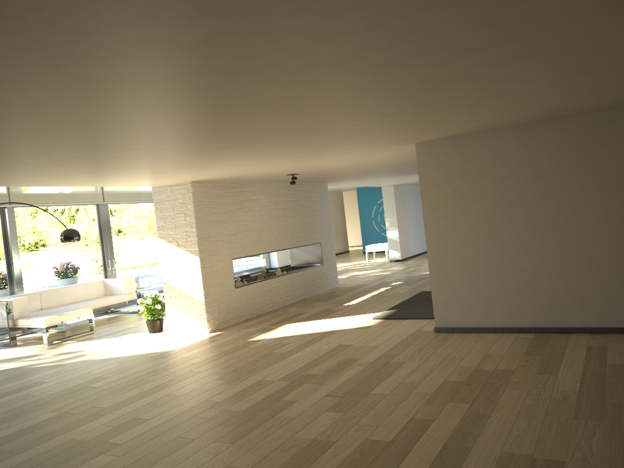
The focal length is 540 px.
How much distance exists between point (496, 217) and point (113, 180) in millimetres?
3958

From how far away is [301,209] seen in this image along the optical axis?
917cm

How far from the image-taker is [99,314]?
9757mm

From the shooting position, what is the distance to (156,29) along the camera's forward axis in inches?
68.8

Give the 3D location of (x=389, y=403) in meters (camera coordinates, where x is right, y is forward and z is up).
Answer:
(0.52, 3.64, -1.19)

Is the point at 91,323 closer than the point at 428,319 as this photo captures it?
No

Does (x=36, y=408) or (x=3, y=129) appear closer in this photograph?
(x=3, y=129)

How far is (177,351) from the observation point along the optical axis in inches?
238

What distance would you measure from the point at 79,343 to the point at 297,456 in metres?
5.23

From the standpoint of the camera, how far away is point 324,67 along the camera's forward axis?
241 centimetres

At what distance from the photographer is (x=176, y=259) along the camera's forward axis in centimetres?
707

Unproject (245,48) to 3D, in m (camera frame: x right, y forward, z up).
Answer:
(-0.25, 2.03, 0.67)

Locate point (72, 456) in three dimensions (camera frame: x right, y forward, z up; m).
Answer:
(-1.48, 3.33, -1.42)

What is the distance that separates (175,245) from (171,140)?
137 inches

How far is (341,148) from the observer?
17.5 ft

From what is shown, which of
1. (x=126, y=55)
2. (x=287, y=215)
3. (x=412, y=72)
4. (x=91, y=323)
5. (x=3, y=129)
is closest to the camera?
(x=126, y=55)

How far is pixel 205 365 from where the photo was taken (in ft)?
17.2

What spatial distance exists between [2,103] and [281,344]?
3.99 m

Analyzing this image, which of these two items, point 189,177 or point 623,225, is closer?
point 623,225

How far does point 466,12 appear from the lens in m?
1.91

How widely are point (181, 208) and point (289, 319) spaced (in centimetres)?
204

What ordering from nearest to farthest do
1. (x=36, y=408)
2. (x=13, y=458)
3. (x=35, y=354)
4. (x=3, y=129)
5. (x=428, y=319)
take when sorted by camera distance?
1. (x=3, y=129)
2. (x=13, y=458)
3. (x=36, y=408)
4. (x=428, y=319)
5. (x=35, y=354)

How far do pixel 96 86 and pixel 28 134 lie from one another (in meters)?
1.06
